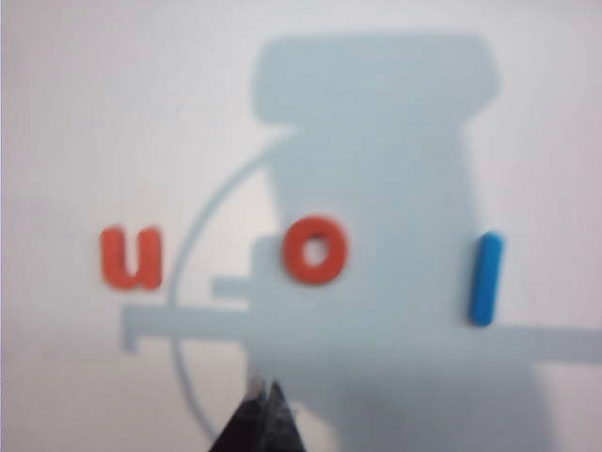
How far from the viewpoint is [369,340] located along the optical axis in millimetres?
164

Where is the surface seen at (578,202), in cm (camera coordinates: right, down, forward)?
(9.6, -0.8, 15.1)

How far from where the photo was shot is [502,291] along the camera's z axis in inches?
6.17

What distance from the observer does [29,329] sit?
0.586ft

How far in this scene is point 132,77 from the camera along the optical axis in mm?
163

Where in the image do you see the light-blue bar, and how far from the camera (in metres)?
(485, 279), 0.152 metres

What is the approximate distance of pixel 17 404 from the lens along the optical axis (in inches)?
7.20

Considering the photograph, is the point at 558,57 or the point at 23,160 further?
the point at 23,160

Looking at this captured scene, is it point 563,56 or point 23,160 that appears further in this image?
point 23,160

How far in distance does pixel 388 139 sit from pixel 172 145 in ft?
0.266

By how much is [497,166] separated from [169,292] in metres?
0.132

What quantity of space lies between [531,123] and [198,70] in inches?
4.78

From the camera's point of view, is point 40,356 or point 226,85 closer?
point 226,85

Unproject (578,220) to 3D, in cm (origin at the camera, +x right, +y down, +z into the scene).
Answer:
(9.6, -0.1, 15.1)

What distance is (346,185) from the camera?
159 millimetres

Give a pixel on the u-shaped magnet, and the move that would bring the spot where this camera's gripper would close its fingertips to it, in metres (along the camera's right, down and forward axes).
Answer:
[113,260], offset (-0.066, -0.023, 0.070)

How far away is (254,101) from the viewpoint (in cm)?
15.9

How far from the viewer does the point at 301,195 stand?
6.33 inches

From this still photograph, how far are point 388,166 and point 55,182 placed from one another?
130mm
